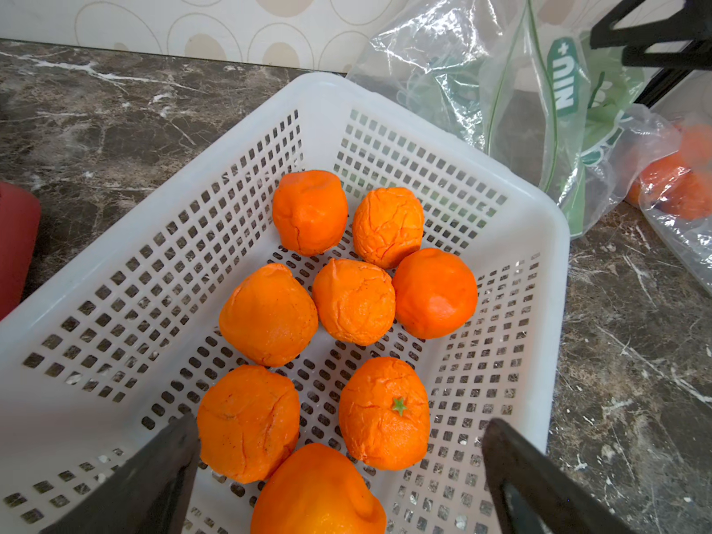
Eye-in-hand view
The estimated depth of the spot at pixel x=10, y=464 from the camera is 132 millimetres.
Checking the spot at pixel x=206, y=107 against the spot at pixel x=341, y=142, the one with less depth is the spot at pixel x=341, y=142.
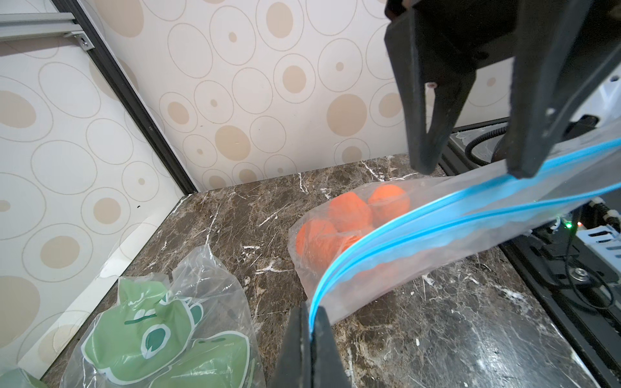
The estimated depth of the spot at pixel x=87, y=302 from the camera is 442 millimetres.
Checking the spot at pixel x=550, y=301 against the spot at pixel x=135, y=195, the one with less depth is the spot at pixel x=550, y=301.
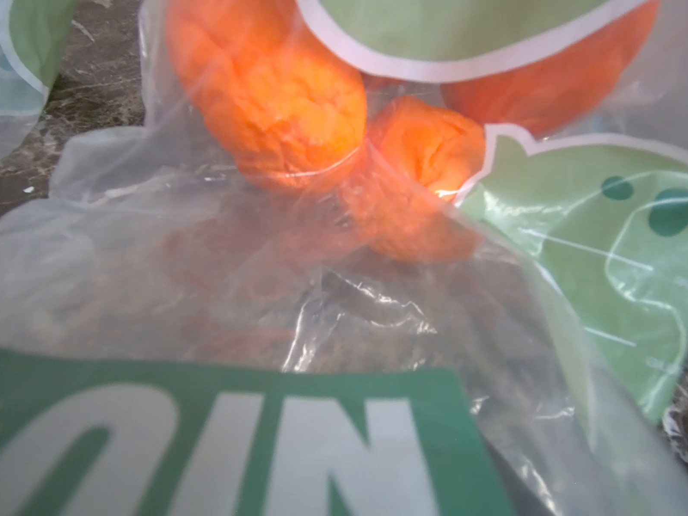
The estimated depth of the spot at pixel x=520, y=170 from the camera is 112 millimetres.
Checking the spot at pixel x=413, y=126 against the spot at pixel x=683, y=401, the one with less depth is the spot at pixel x=413, y=126.
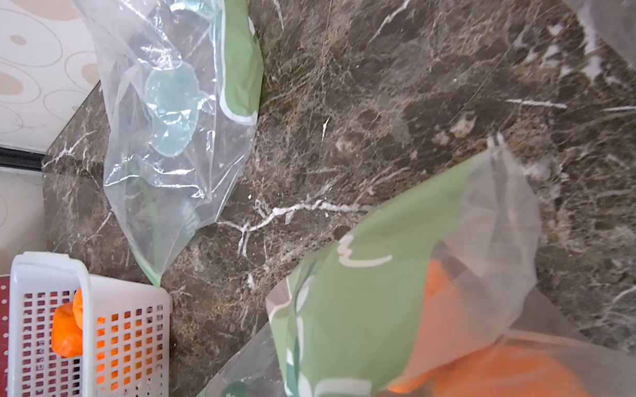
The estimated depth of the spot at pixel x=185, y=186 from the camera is 344 millimetres.
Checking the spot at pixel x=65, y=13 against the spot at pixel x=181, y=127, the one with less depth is the spot at pixel x=181, y=127.
